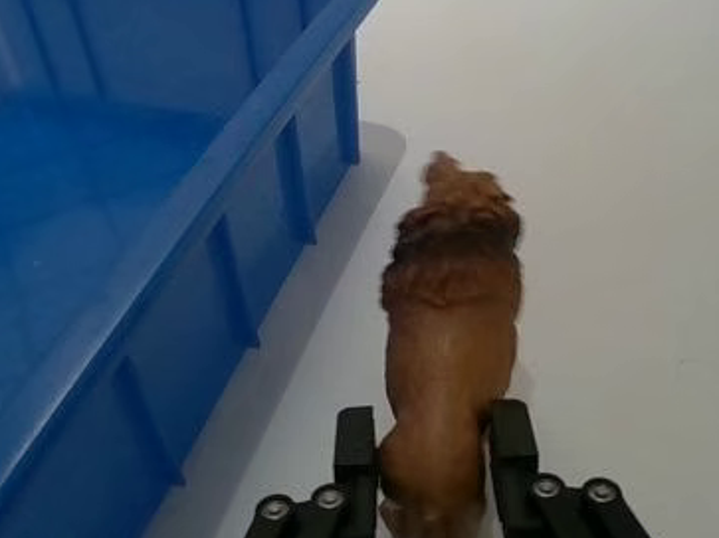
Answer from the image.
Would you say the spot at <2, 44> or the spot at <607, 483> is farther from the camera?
spot at <2, 44>
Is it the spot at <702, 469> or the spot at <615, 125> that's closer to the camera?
spot at <702, 469>
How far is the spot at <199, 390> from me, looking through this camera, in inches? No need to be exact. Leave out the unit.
8
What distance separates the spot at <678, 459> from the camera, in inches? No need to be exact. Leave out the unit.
8
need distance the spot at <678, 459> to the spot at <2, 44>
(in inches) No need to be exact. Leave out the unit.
12
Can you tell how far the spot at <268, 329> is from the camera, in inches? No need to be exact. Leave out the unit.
10
